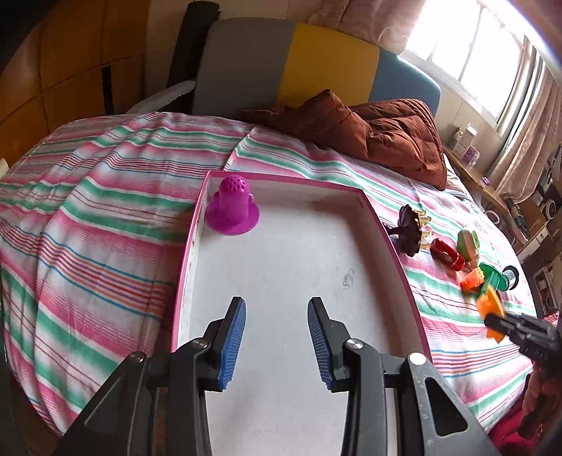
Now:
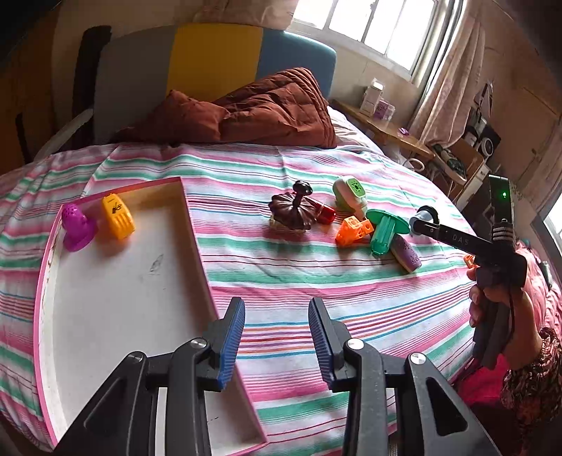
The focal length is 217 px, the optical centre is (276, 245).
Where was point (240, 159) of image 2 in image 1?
[386, 183]
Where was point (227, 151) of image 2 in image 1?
[372, 171]
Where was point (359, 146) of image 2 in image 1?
[461, 193]
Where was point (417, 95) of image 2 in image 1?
[499, 144]
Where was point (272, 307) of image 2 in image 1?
[434, 336]
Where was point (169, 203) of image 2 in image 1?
[343, 212]
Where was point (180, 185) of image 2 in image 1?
[359, 197]
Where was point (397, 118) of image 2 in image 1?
[480, 165]
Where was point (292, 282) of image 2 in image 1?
[442, 316]
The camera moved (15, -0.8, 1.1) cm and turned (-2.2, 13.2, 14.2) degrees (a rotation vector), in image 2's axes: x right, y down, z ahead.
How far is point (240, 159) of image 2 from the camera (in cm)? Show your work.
Match in image 1: (386, 183)
Lens distortion: too large to triangulate
Depth: about 37.4 cm
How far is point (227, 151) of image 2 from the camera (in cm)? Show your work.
Match in image 1: (372, 171)
Lens distortion: too large to triangulate
Depth: about 38.3 cm
